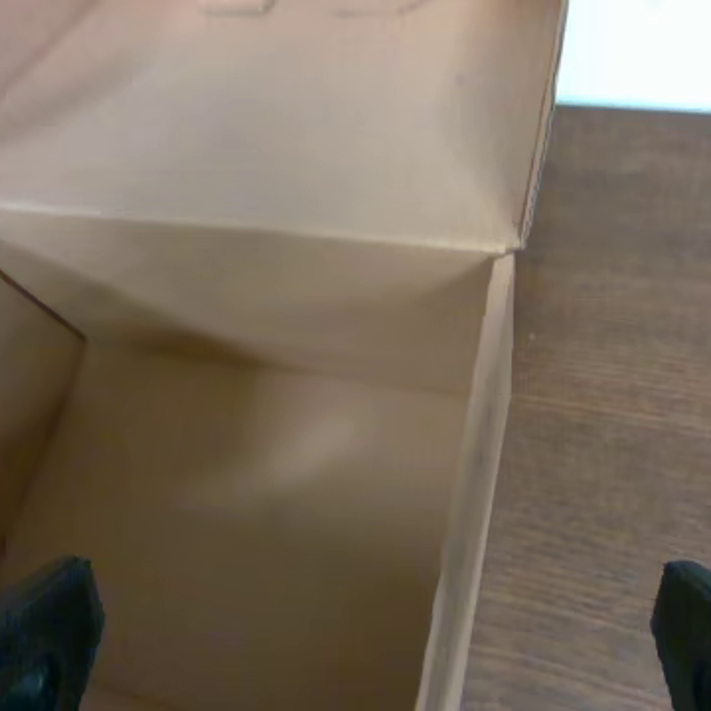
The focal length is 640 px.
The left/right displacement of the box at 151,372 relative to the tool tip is 10.0 cm to the left.
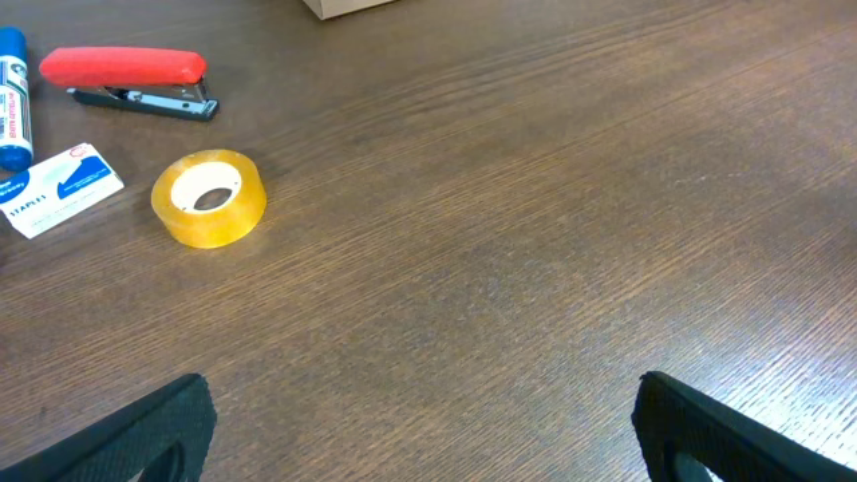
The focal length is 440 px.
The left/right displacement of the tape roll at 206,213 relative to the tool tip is 11.2 cm to the left.
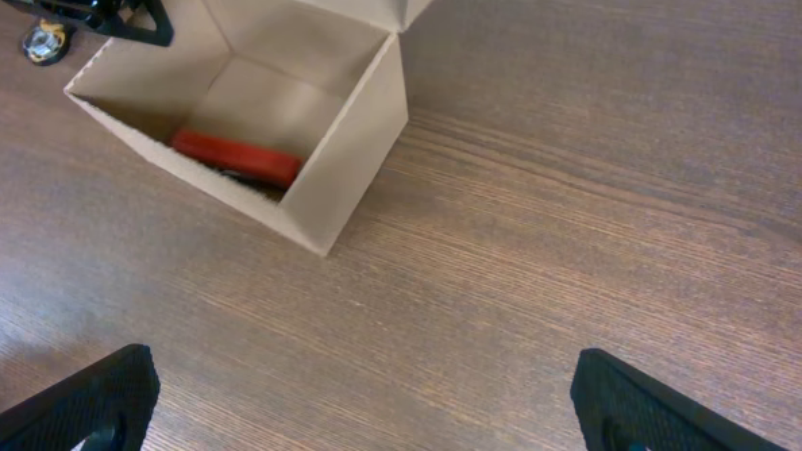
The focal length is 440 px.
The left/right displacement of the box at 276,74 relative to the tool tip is 8.6 cm to the left.
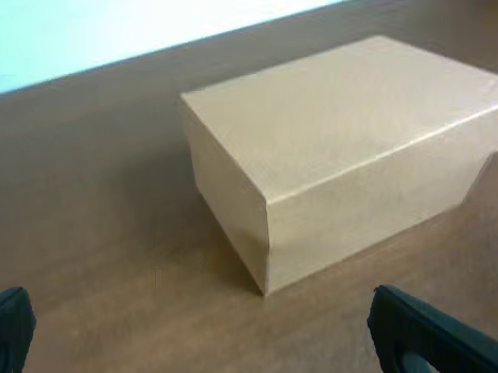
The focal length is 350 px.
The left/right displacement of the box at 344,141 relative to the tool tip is 8.5 cm to the right.
